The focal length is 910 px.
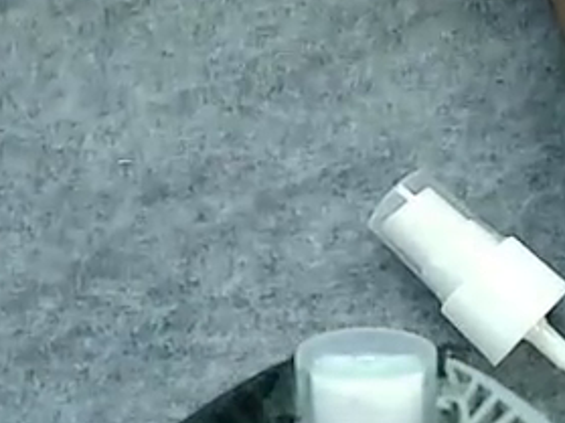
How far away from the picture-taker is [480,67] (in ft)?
0.688

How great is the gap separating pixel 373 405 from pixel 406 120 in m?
0.105

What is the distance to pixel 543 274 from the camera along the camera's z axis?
178mm

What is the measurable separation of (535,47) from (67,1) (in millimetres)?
114

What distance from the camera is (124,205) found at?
218 millimetres

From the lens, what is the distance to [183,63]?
0.731 ft

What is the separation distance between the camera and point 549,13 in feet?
0.687

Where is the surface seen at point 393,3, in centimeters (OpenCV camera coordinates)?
(2.6, -4.9, 21.7)

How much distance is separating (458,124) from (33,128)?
0.102 m

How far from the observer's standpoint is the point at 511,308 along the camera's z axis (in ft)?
0.585

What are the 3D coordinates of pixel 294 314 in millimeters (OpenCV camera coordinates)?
(3, 23, 206)

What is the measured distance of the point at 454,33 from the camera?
212 mm

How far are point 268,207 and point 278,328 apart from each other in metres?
0.028

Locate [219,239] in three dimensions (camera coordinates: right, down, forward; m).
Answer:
(-0.014, 0.007, 0.212)

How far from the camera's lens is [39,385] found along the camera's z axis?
0.213 metres

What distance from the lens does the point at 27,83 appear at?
0.751 feet
